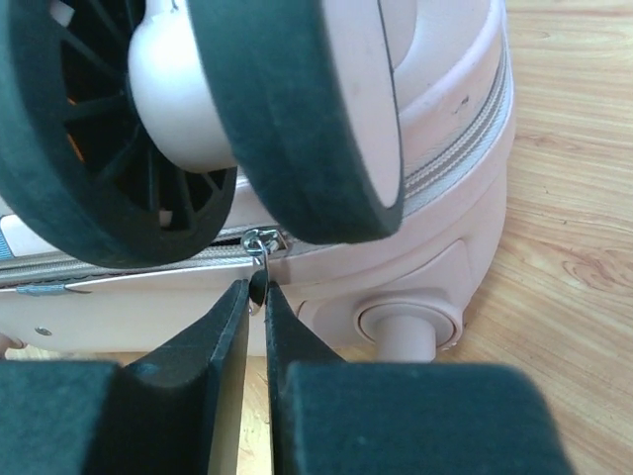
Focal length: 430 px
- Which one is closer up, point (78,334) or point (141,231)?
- Going with point (141,231).
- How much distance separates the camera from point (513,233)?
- Maybe 27.1 centimeters.
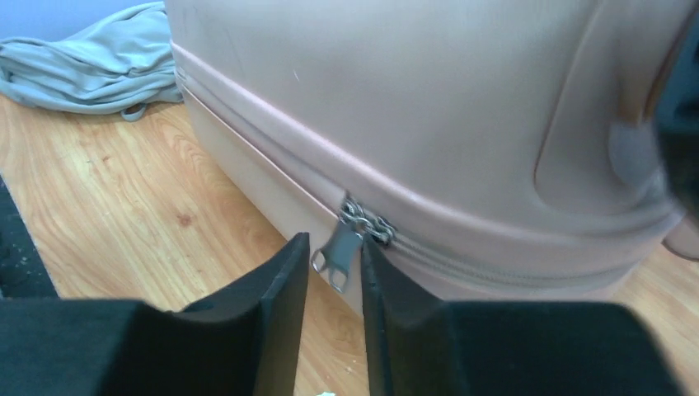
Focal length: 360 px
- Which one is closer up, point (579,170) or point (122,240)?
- Going with point (579,170).
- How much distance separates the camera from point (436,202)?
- Maybe 12.6 centimeters.
